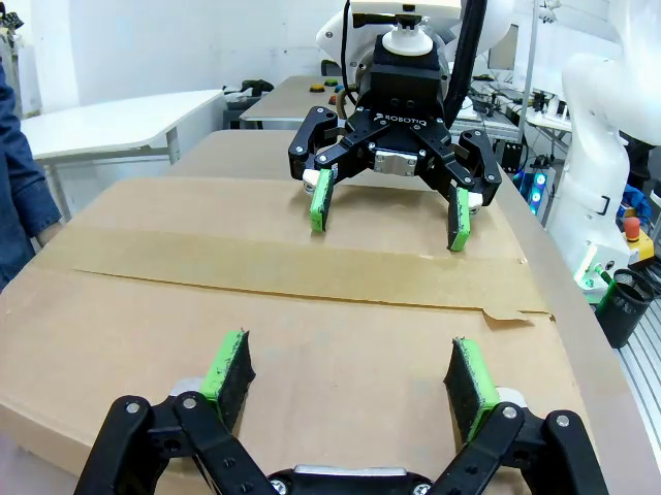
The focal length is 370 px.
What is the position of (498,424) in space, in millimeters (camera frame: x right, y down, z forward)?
(42, 41, 86)

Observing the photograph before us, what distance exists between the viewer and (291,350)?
0.526ft

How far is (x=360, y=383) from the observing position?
0.480 ft

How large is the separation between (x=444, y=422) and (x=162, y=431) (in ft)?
0.325

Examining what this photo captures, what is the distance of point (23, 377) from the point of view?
13.1 centimetres

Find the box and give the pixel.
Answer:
(156,236)

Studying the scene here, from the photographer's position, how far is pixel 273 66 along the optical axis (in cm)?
326.0

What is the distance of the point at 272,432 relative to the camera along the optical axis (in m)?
0.127

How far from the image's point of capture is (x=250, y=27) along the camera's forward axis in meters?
3.008

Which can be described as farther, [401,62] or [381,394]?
[401,62]

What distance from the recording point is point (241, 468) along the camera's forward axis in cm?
7.2

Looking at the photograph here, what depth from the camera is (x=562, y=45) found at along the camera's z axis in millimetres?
1397

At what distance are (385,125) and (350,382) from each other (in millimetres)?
197

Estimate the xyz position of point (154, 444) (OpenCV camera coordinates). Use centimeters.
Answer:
(-5.1, 4.9, 8.6)

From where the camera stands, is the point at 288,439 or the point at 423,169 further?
the point at 423,169

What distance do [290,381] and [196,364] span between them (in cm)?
4.2

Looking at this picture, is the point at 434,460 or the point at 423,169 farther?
the point at 423,169
